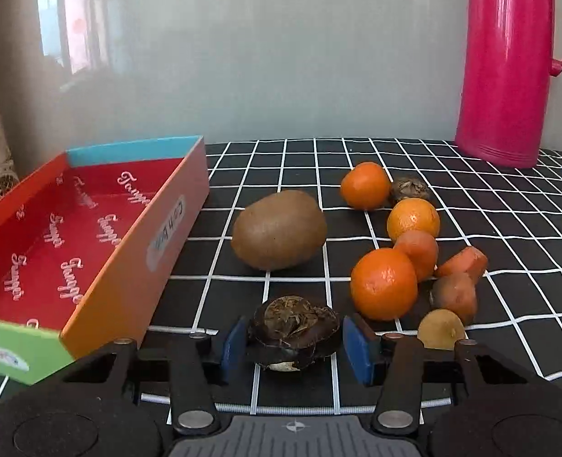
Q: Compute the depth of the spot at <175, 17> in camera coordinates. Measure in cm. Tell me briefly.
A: The depth of the spot at <175, 17> is 41.5 cm.
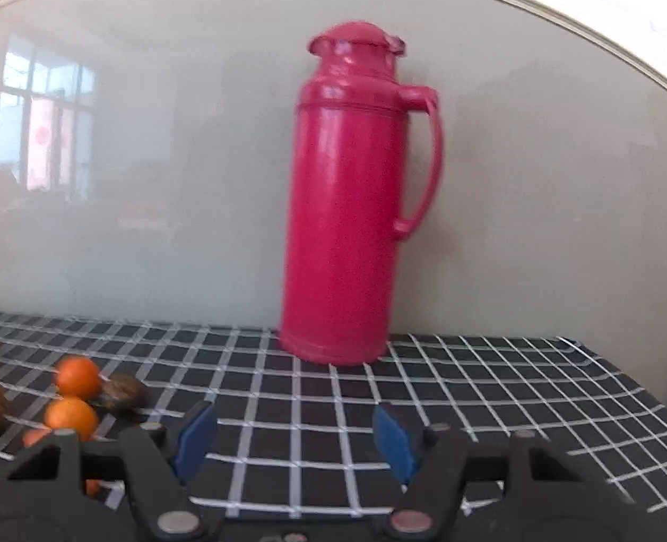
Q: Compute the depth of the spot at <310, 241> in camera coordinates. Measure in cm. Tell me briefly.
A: The depth of the spot at <310, 241> is 43.0 cm.
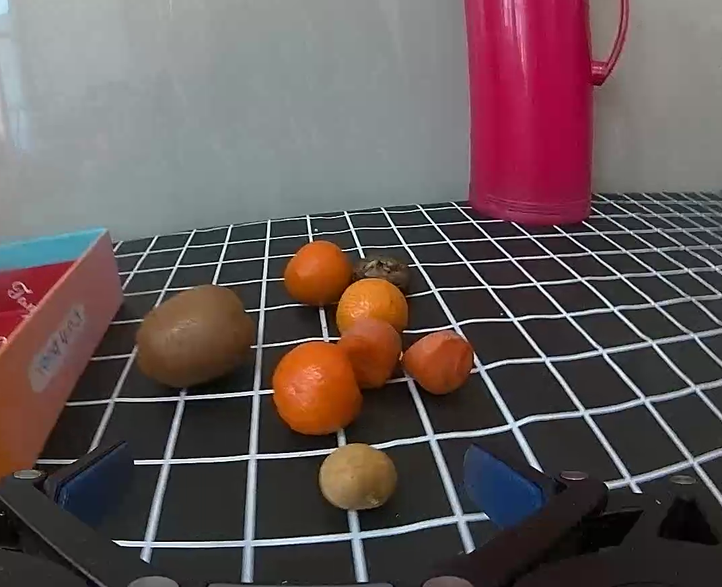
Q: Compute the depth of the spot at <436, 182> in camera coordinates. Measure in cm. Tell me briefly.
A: The depth of the spot at <436, 182> is 56.7 cm.
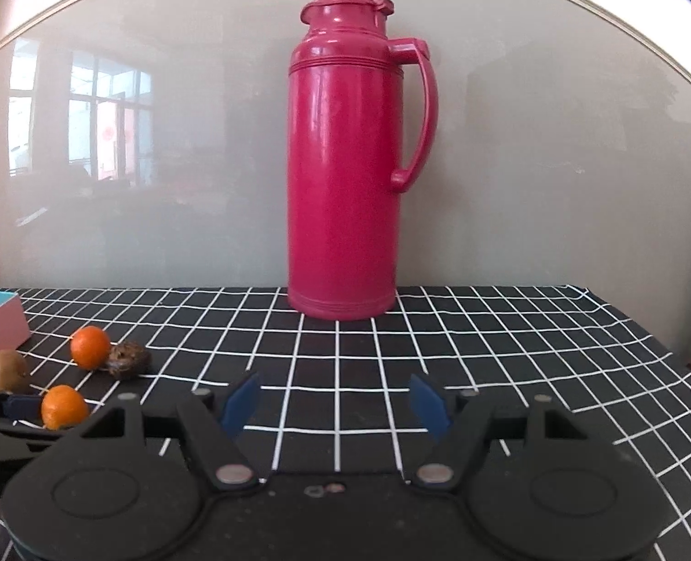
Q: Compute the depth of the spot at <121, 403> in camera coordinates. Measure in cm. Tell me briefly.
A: The depth of the spot at <121, 403> is 7.3 cm.
